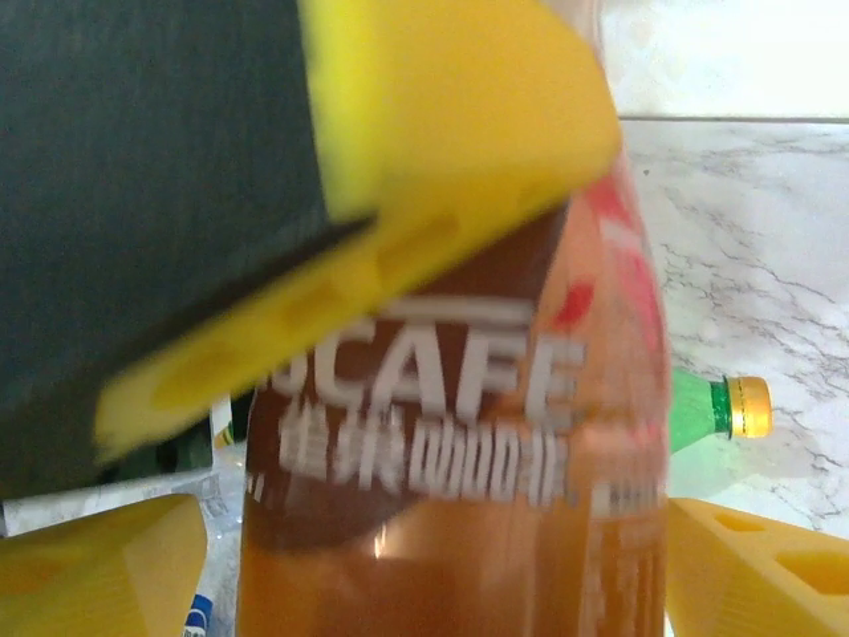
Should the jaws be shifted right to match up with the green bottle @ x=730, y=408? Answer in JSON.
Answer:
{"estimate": true}
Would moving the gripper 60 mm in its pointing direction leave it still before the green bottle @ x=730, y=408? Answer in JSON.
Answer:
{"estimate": true}
